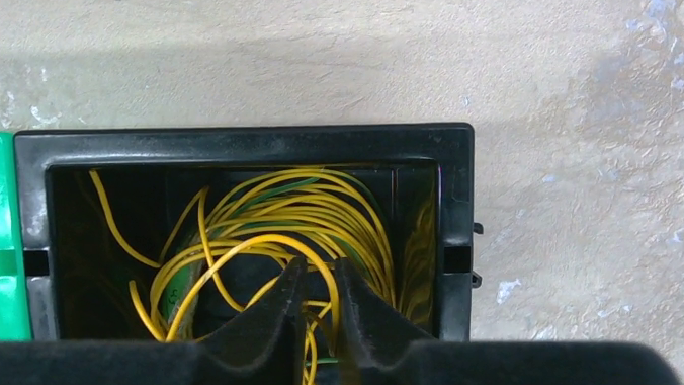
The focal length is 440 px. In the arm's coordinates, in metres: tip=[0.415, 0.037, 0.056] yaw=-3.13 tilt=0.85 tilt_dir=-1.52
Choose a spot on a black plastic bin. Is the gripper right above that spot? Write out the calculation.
Black plastic bin: at (410, 160)
Going straight down, the gripper lands at: (324, 253)
Offset right in the picture ≈ 0.024 m
Offset up in the picture ≈ 0.032 m
Picture right, in the arm's axes = (cos(yaw), sin(yaw)) = (cos(-3.13), sin(-3.13)) = (-1.000, -0.012)
Picture up, in the arm's axes = (-sin(yaw), cos(yaw)) = (0.012, -1.000)
Move = offset right × picture right + offset up × picture up = 0.024 × (-1.000, -0.012) + 0.032 × (0.012, -1.000) = (-0.024, -0.032) m
Goal = tip + move = (0.415, 0.037) + (-0.024, -0.032) = (0.391, 0.005) m
Distance to move = √((-0.024)² + (-0.032)²) = 0.040 m
Lined up (within 0.02 m)? 0.040 ≥ 0.02, so no
